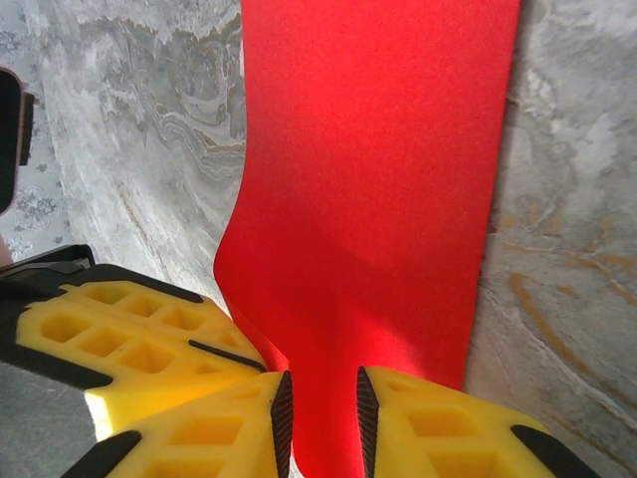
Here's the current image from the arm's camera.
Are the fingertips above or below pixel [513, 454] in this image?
Above.
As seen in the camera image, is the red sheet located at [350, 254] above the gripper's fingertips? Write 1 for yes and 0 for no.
1.
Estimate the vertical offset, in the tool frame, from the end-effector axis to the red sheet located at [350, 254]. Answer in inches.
Up: 0.8 inches.
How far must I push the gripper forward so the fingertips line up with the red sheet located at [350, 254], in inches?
1.2 inches.
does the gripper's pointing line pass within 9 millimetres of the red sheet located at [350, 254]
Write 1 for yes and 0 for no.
0
